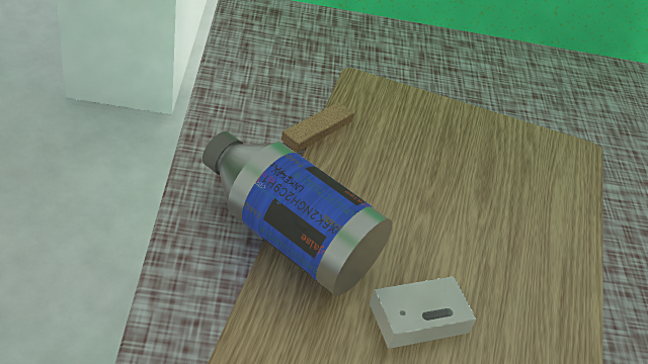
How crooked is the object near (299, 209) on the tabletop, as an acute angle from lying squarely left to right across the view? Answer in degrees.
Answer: 40
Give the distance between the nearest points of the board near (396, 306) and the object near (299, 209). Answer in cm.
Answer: 1.7
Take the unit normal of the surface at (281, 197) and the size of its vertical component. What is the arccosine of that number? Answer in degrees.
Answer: 39
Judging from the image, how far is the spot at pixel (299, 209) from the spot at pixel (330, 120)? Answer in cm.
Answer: 15.9
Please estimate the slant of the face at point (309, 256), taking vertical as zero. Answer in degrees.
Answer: 10
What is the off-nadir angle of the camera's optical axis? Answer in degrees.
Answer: 46
